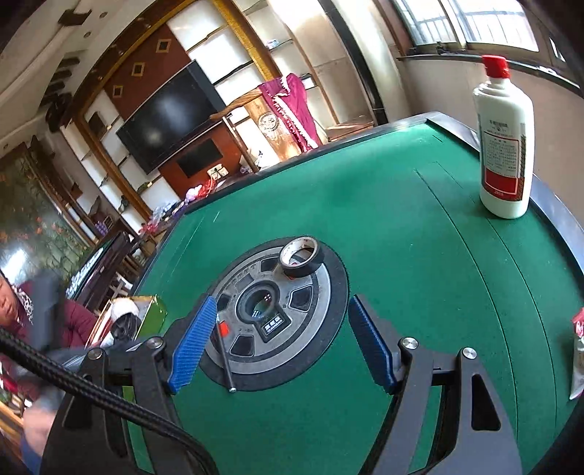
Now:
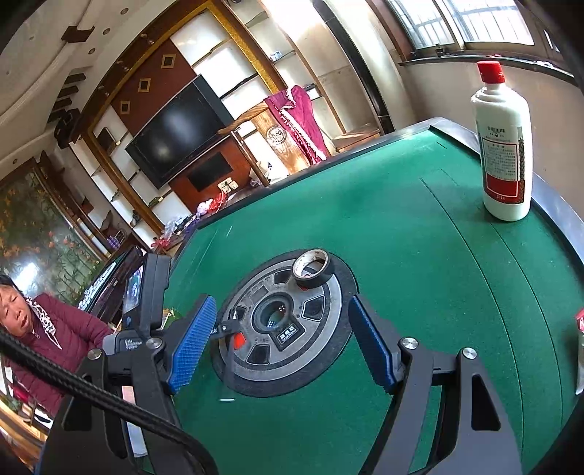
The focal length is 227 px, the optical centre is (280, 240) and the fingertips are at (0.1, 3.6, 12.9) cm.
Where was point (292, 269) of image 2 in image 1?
[280, 257]
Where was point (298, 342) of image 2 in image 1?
[284, 334]
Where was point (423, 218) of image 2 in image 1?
[417, 210]
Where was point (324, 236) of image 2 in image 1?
[314, 224]
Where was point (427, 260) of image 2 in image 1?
[421, 253]
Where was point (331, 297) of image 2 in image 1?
[319, 288]
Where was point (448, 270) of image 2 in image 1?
[443, 265]
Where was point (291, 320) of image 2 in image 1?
[277, 310]
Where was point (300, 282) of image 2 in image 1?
[288, 270]
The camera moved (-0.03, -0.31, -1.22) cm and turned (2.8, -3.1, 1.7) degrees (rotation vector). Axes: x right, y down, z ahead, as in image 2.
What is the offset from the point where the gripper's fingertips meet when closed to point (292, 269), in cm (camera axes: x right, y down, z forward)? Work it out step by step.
Match in image 1: (280, 257)
Lens distortion: small
With the camera's turn undone = (280, 257) rotated by (-2.8, 3.1, -1.7) degrees = (293, 268)
Disparity in x = 293 - 292 = 1 px, too small to triangulate
Depth by eye: about 30.4 cm
Right of the camera = (x - centre x) * depth / focal length = (292 - 280) * 30.4 / 227 = 1.6 cm
Down from the camera = (y - centre y) * depth / focal length = (269 - 240) * 30.4 / 227 = 3.9 cm
From the fingertips = (right, down, depth) - fingertips = (1.6, 3.9, 30.4) - (0.1, 3.6, 12.9) = (1.5, 0.3, 17.5) cm
Between the fingers? no
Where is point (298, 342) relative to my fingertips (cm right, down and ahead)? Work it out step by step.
Match in image 1: (284, 334)
Lens distortion: small
With the camera's turn undone = (284, 334) rotated by (-2.8, 3.1, -1.7) degrees = (300, 347)
Disparity in y = 347 - 342 = 5 px, too small to triangulate
Depth by eye: about 23.6 cm
Right of the camera: about 2.0 cm
Down from the camera: about 11.5 cm
From the fingertips = (right, down, depth) - fingertips = (2.0, 11.5, 23.6) - (0.1, 3.6, 12.9) = (1.9, 7.9, 10.7) cm
Between the fingers? no
